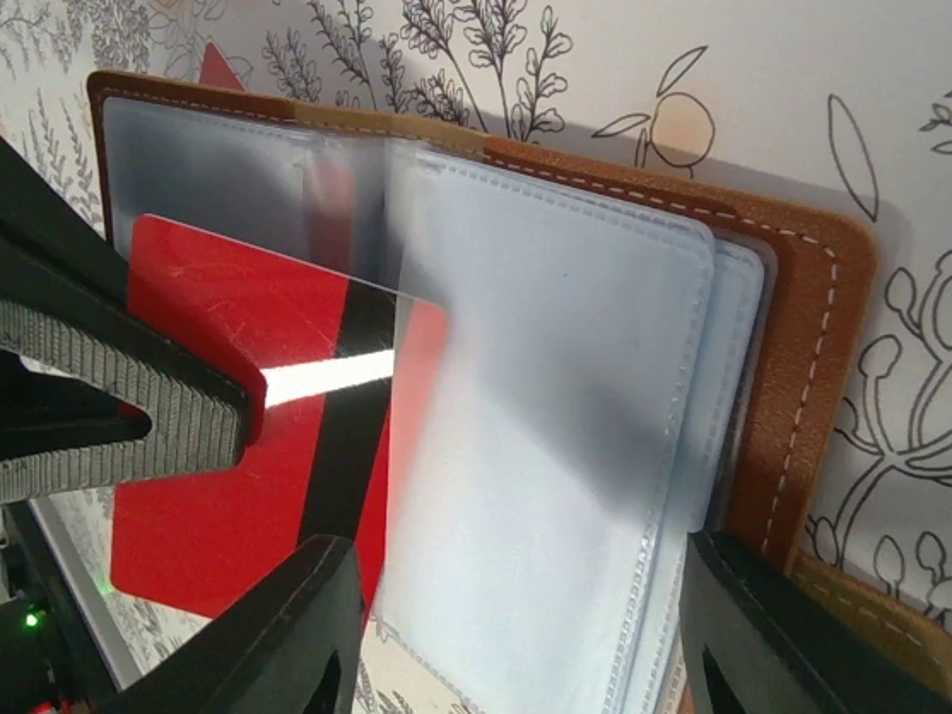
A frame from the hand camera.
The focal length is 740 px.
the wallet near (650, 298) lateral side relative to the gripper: right
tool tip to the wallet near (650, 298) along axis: 1 cm
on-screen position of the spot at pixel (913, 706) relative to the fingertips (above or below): below
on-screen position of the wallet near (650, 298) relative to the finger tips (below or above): above
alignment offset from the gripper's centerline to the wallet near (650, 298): 1 cm to the right / 3 cm up
